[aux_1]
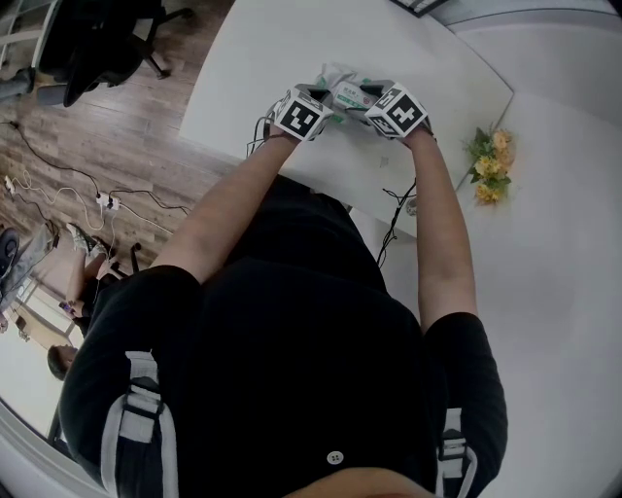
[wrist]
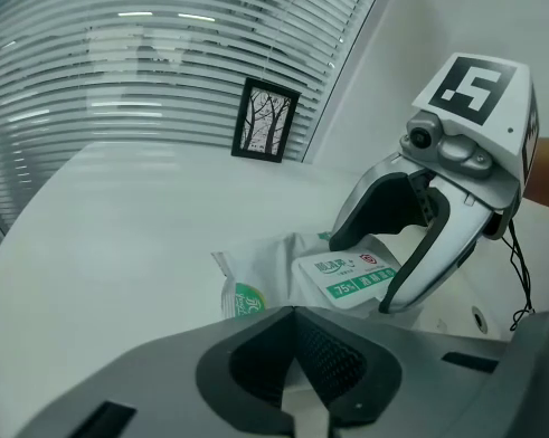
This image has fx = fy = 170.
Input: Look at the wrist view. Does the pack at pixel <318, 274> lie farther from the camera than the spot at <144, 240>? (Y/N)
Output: N
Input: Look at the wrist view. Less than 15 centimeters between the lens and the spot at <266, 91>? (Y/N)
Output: N
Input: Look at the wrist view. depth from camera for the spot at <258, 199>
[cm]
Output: 26.2 centimeters
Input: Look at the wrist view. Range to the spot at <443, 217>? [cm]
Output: 7.5 centimeters
